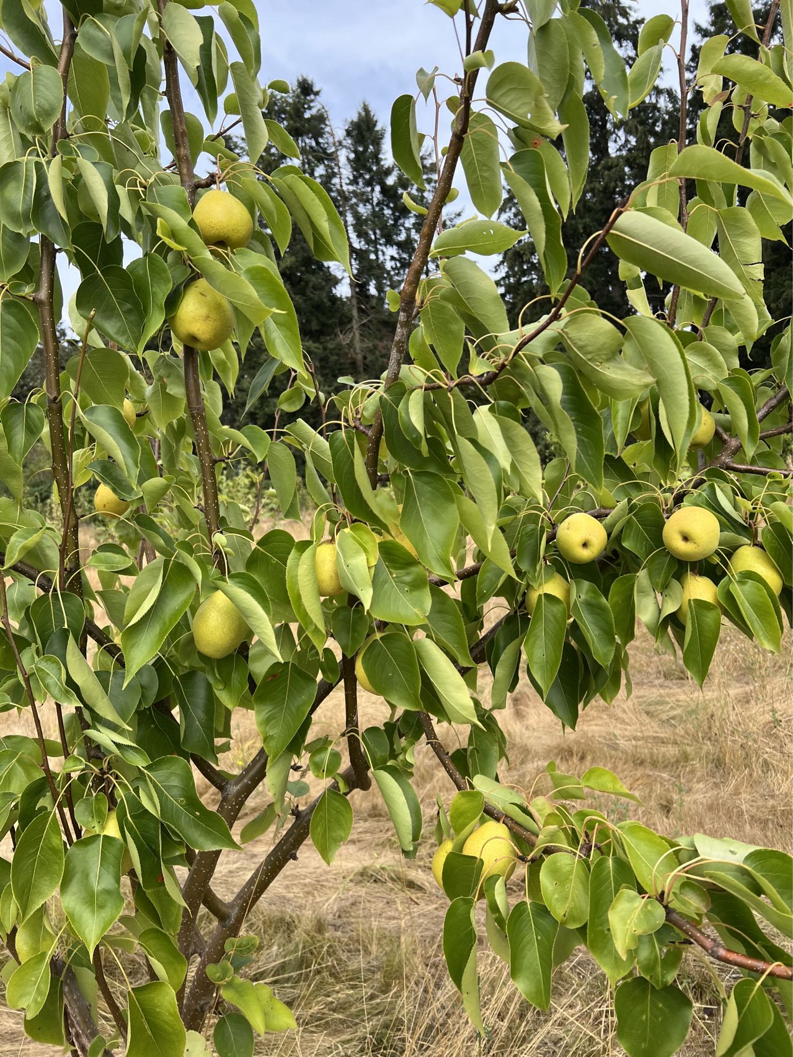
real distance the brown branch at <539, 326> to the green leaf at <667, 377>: 0.12 m
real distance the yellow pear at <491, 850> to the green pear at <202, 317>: 0.54 m
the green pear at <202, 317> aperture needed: 0.06 m
